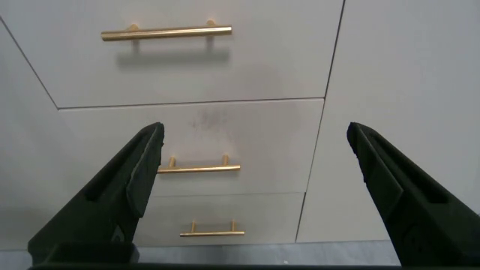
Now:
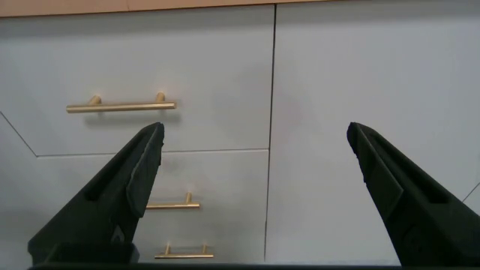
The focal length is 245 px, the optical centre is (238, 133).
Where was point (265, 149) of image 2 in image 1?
[320, 98]
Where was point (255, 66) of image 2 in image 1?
out of view
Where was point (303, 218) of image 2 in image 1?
[346, 187]
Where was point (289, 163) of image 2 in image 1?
[345, 114]
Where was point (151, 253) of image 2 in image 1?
[177, 231]
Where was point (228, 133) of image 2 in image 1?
[281, 75]
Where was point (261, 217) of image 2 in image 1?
[301, 186]
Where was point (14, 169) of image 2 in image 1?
[34, 125]
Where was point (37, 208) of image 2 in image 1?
[56, 176]
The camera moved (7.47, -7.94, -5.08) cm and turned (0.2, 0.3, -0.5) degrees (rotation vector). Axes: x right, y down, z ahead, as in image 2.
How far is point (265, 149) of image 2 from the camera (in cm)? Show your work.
Match in image 1: (320, 98)
Lens distortion: small
Without the rotation = (320, 98) rotated by (-0.2, -0.3, 0.5) degrees = (319, 100)
Parallax in x = 319 - 265 = 54 px
Pixels from centre = 319 - 238 = 81 px
Depth = (focal length * move right - pixels from centre * move ahead) / parallax = (245 * 7.47 - 81 * (-5.08)) / 54 = (1830.15 - (-411.48)) / 54 = 2241.63 / 54 = 41.5 cm
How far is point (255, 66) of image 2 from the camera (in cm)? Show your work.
Match in image 1: out of view, so can't triangulate
Depth by eye ≈ 31.3 cm
